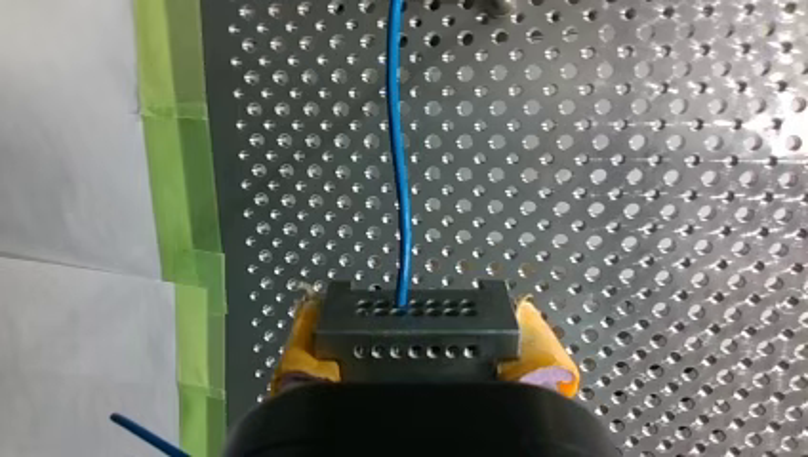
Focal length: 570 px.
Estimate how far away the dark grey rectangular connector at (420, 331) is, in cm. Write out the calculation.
Physical span ≈ 4.0 cm
Edges: (315, 331), (517, 331)
Span in the image = 517 - 315 = 202 px
Depth = focal length × physical span / span in the image = 570 × 4.0 / 202 = 11.3 cm
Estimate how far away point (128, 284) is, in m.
0.437
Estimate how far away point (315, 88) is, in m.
0.369
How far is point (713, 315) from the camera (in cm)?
34.5
